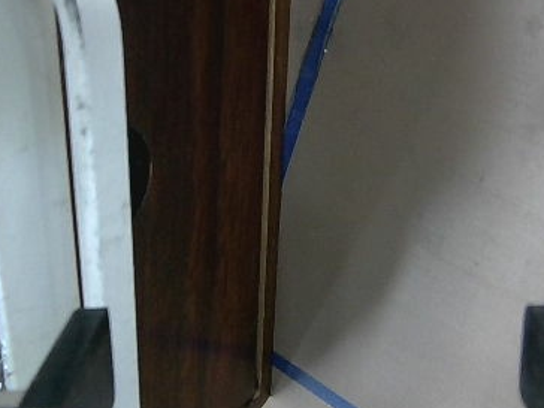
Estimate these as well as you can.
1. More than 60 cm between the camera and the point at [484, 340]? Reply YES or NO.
NO
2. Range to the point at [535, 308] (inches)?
around 6 in
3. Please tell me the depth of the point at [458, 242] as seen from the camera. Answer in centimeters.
around 30 cm
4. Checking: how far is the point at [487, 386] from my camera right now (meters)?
around 0.32 m
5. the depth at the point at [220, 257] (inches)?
around 12 in
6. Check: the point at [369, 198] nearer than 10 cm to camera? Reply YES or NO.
NO
